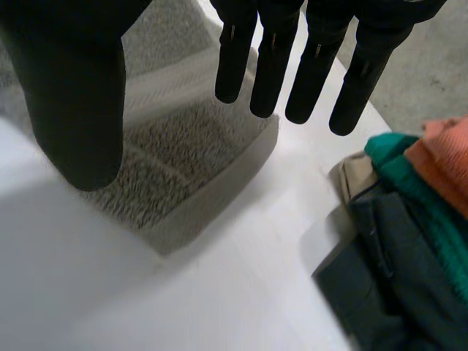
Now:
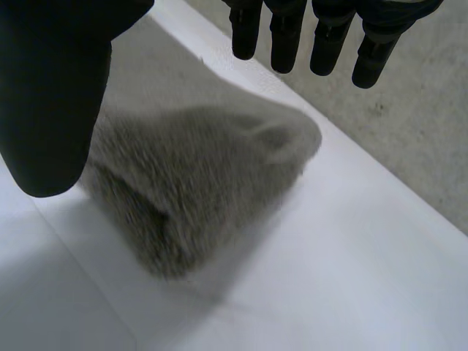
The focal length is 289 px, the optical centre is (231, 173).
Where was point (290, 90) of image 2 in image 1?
out of view
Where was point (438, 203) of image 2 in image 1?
[383, 108]
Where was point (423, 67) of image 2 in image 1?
out of view
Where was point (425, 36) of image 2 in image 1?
out of view
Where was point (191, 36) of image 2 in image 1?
out of view
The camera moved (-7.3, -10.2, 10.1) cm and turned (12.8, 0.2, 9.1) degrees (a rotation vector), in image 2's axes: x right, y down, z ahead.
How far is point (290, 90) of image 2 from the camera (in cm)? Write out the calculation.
Same point in image 1: out of view, so can't triangulate
Estimated depth ≈ 59.2 cm
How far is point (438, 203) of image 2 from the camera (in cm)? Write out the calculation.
Same point in image 1: (383, 108)
Lens distortion: small
With the camera's turn undone = (383, 108) rotated by (-12.8, -0.2, -9.1) degrees = (370, 151)
Disparity in x = 370 - 438 = -68 px
Pixels from centre = 370 - 231 = 139 px
Depth = (focal length · move right - pixels from centre · move ahead) / disparity = (289 · (-7.3) - 139 · 10.1) / (-68) = (-2109.7 - 1403.9) / (-68) = -3513.6 / (-68) = 51.7 cm
